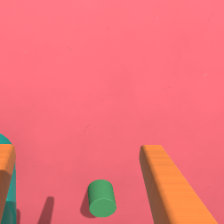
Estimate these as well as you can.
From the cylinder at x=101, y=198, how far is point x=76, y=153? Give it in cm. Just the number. 5.3
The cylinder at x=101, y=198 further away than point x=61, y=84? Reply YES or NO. YES
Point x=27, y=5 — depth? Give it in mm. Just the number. 215
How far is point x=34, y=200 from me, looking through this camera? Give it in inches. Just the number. 12.7
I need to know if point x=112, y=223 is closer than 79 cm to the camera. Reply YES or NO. YES
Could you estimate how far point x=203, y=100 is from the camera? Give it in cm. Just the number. 28.3
